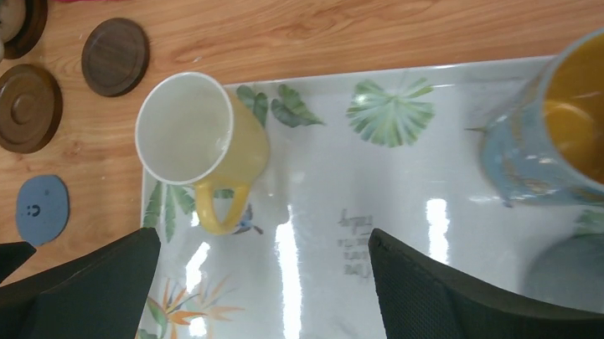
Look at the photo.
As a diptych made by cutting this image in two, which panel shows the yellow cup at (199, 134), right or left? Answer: Left.
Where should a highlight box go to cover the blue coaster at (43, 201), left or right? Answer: Left.
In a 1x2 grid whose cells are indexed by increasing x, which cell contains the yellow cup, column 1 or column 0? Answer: Column 0.
